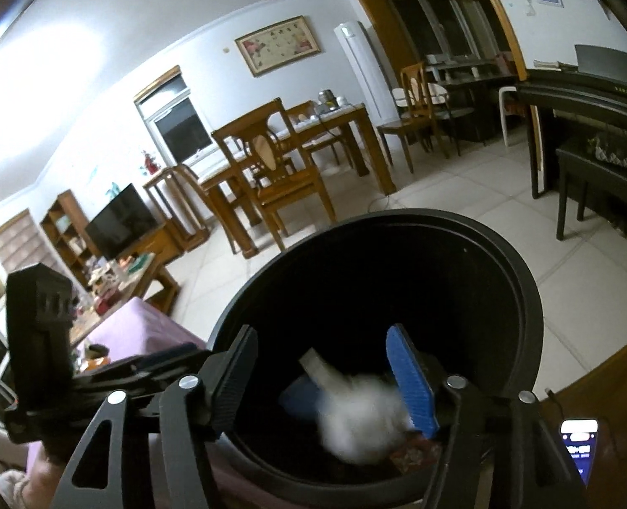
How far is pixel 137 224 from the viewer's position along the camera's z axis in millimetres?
2962

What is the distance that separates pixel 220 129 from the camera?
4.020ft

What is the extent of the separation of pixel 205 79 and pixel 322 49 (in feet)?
5.314

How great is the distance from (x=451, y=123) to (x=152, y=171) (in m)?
3.479

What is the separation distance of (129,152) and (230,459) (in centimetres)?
406.4

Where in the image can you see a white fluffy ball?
(360, 420)

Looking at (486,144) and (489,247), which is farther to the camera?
(486,144)

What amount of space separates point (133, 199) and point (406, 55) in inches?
165.46

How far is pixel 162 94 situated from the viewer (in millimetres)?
2662

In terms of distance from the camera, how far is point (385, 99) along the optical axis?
9.176 feet

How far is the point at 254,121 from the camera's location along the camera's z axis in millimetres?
1243

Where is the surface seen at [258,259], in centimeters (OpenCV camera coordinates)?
(-43.1, 4.1, 202.9)

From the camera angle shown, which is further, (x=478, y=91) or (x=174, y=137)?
(x=174, y=137)

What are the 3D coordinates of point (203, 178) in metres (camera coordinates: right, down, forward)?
(-0.877, -0.615, 1.890)

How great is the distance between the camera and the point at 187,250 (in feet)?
10.365

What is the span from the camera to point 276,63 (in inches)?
108.62

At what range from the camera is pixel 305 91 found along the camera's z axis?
300.2 centimetres

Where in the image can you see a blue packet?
(301,397)

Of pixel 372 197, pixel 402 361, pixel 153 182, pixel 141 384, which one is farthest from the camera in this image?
pixel 153 182

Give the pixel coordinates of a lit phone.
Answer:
[578, 445]

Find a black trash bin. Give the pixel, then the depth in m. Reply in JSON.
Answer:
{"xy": [523, 282], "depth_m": 0.136}
